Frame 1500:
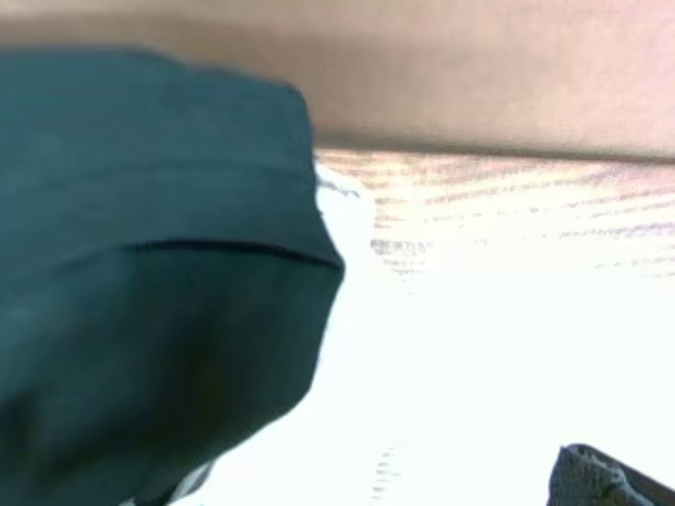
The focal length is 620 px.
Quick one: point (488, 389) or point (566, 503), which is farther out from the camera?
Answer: point (488, 389)
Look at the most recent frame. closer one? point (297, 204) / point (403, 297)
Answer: point (297, 204)
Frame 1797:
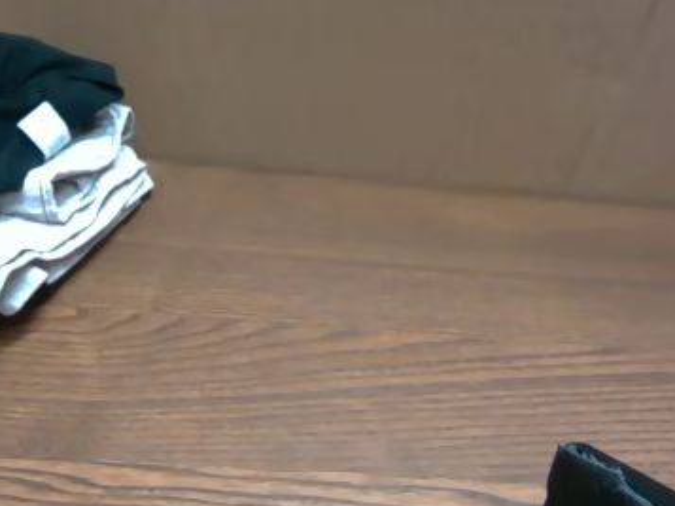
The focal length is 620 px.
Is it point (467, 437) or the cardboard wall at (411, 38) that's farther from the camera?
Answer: the cardboard wall at (411, 38)
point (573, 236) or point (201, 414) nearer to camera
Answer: point (201, 414)
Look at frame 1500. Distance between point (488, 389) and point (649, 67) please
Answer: 5.5 in
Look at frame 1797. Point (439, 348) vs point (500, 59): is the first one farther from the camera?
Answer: no
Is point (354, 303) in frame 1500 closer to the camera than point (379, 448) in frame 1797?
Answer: yes
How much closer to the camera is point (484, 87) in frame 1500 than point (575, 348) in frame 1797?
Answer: 7.7 in
